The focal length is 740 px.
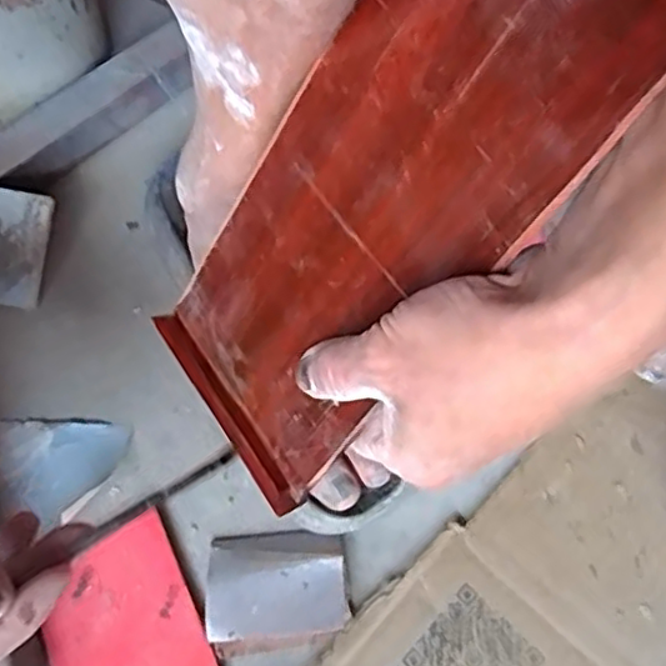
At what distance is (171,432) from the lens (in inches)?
17.81

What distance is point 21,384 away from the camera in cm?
46.9

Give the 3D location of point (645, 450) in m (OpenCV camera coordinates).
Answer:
(0.182, 0.068, 0.435)

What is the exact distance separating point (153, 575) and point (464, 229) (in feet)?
0.88

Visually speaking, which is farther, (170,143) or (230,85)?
(170,143)

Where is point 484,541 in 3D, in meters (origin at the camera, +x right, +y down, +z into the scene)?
(0.082, 0.112, 0.412)

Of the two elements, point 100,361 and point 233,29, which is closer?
point 233,29

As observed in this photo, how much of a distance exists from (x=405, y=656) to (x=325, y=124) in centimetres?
26.9

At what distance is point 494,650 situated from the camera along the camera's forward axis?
38.7 centimetres

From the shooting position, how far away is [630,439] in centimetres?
43.9

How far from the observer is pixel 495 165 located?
0.24 m

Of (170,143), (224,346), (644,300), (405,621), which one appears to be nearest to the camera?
(644,300)

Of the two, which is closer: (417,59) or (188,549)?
(417,59)

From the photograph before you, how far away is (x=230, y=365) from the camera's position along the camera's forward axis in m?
0.35

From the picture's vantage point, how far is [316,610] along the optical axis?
396mm

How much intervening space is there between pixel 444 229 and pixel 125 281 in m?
0.30

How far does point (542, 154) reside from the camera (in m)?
0.23

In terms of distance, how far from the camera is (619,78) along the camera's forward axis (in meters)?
0.21

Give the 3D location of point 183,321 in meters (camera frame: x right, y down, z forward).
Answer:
(-0.075, -0.006, 0.369)

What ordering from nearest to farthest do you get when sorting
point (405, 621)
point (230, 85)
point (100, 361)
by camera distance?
1. point (230, 85)
2. point (405, 621)
3. point (100, 361)

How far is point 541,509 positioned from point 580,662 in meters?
0.08

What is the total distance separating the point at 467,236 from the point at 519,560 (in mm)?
223

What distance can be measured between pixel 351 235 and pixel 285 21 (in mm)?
84
